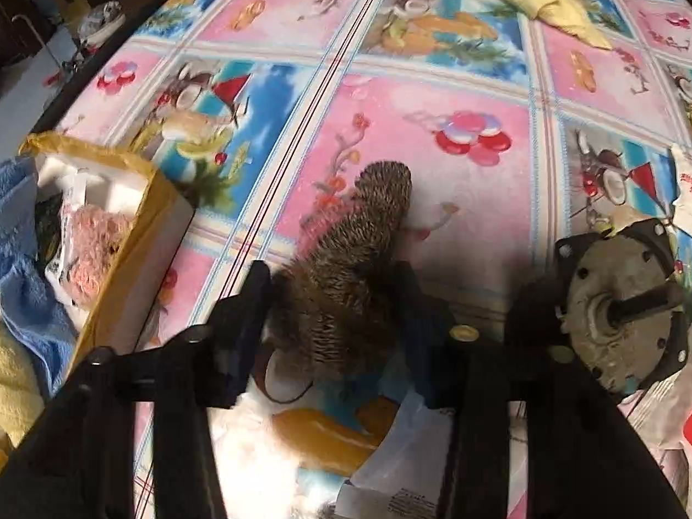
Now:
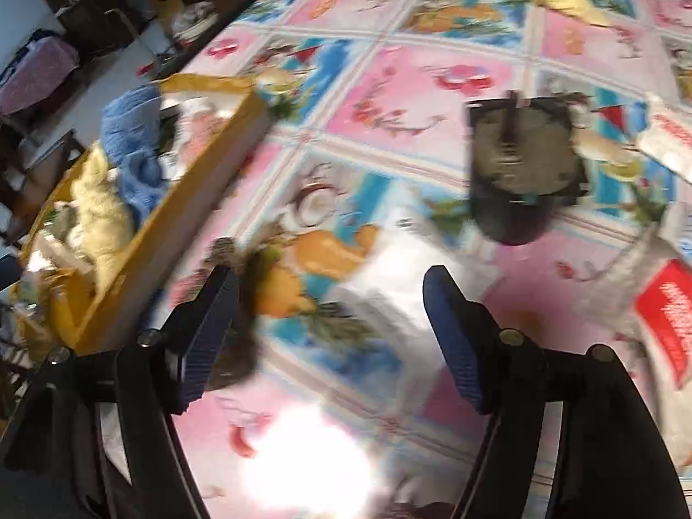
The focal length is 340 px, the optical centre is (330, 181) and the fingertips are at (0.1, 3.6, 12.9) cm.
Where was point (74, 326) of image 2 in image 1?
out of view
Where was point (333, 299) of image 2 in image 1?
[345, 502]
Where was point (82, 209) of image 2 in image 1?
out of view
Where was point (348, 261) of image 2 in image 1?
[354, 449]
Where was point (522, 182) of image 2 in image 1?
[623, 370]
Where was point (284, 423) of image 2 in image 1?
out of view
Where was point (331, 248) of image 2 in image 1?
[324, 433]
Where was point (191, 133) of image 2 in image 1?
[78, 247]
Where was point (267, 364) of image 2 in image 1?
out of view
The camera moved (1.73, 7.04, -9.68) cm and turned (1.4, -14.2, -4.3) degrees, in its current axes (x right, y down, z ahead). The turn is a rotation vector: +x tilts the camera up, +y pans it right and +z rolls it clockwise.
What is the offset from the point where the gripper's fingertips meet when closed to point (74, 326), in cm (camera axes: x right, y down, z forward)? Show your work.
Match in image 1: out of view, so can't triangulate
Depth by eye: about 18.1 cm
Right of the camera: about -19.0 cm
Down from the camera: about 10.7 cm
From the fingertips = (right, down, depth) - fingertips = (-19.0, 10.7, 18.1) - (0.1, 3.6, 12.9) = (-19.1, 7.1, 5.2) cm
Is that point where the fingertips would close? no
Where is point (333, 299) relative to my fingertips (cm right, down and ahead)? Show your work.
Match in image 1: (345, 502)
Lens distortion: too large to triangulate
Depth by eye: about 18.9 cm
Right of the camera: about 0.2 cm
Down from the camera: about 6.8 cm
From the fingertips = (right, down, depth) - fingertips = (0.2, 6.8, 18.9) - (0.1, 3.6, 12.9) = (0.1, 3.2, 6.0) cm
Is that point where the fingertips would close? no
